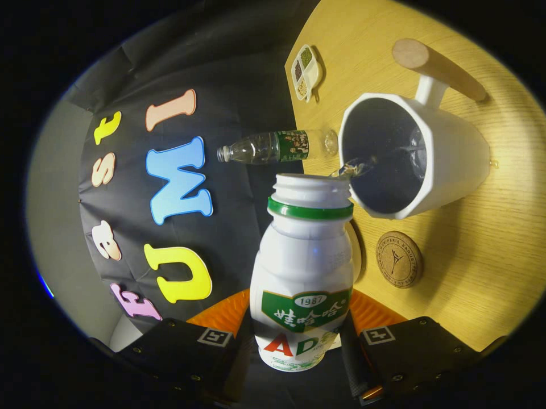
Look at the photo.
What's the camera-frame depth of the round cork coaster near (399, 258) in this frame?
Around 8 in
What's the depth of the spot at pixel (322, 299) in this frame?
Around 3 in
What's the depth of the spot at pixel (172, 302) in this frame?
Around 26 in
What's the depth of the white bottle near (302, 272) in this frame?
Around 3 in
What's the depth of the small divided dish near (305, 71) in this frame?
Around 14 in
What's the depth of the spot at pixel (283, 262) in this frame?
Around 3 in
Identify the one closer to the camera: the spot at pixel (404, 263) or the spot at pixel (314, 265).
The spot at pixel (314, 265)
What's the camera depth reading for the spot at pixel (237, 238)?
Around 27 in
